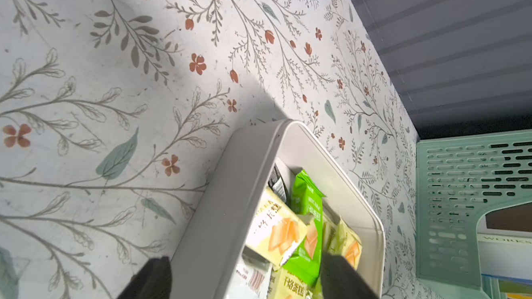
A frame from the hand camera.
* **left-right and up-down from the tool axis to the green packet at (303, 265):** 54 millimetres right; 126 millimetres down.
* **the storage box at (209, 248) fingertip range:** 77 millimetres.
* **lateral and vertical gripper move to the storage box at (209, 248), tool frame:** 20 millimetres left; 54 millimetres down.
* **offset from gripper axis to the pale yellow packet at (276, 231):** 27 millimetres right; 81 millimetres down.
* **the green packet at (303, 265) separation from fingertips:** 165 millimetres.
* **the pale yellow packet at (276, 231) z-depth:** 209 millimetres.
